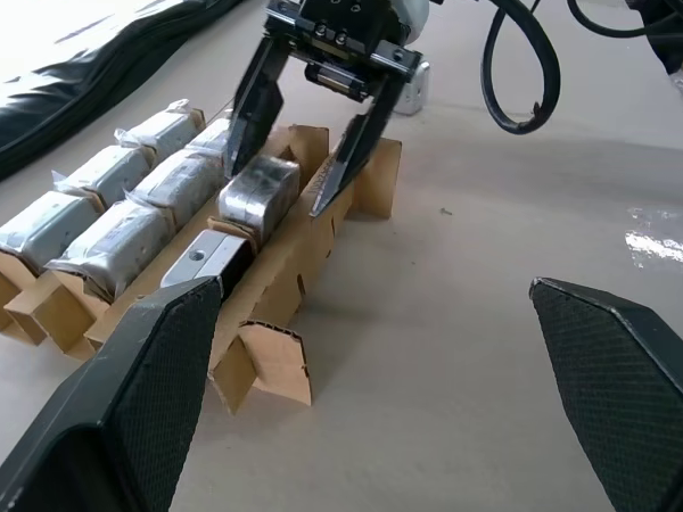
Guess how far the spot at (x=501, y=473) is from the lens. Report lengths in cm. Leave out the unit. 16.1
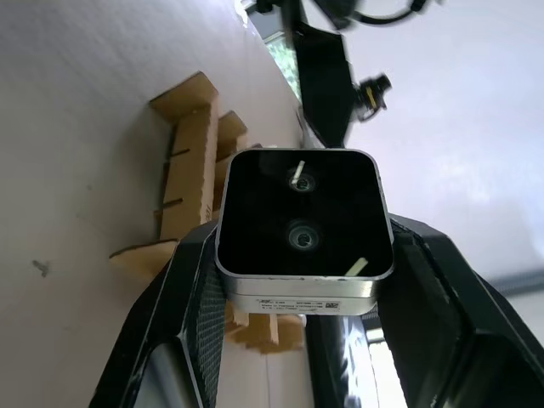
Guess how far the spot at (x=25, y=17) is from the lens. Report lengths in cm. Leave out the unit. 18.9
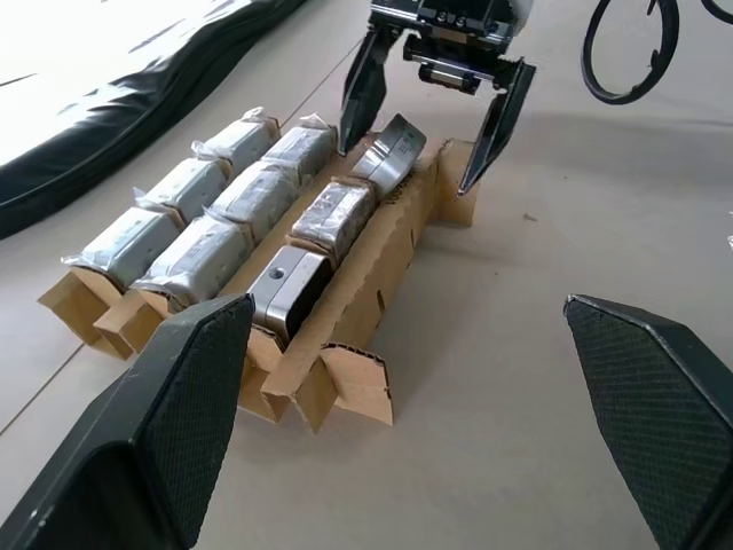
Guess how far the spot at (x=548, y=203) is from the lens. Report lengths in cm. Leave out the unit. 27.3
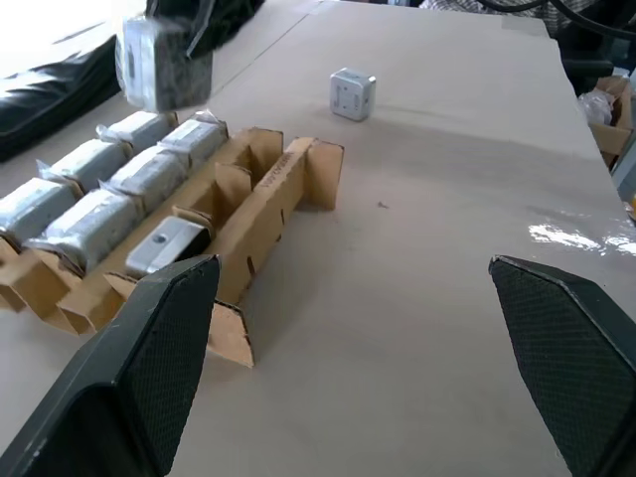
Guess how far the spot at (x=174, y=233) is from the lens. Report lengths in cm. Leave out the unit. 19.1
